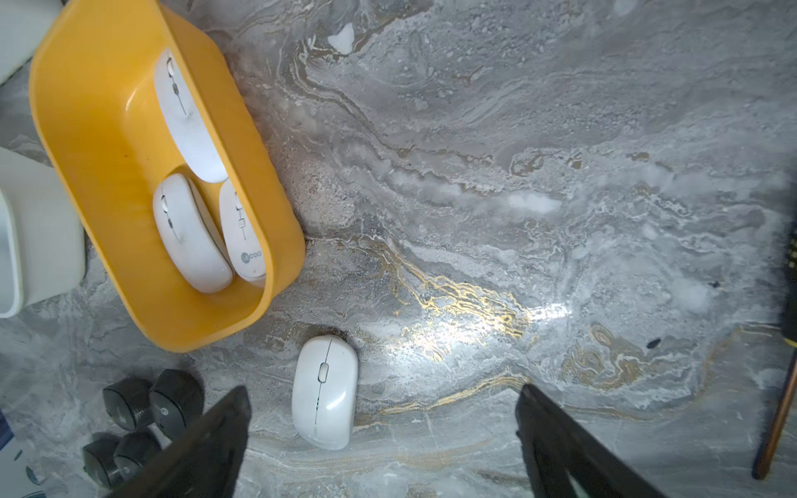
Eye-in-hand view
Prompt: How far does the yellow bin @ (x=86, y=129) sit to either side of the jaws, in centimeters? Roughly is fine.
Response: 28 left

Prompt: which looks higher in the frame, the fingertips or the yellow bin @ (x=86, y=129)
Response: the yellow bin @ (x=86, y=129)

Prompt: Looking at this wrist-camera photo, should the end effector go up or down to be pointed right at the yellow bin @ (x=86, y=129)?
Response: up

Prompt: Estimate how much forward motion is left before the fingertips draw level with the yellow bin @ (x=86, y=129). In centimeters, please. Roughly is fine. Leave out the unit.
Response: 21

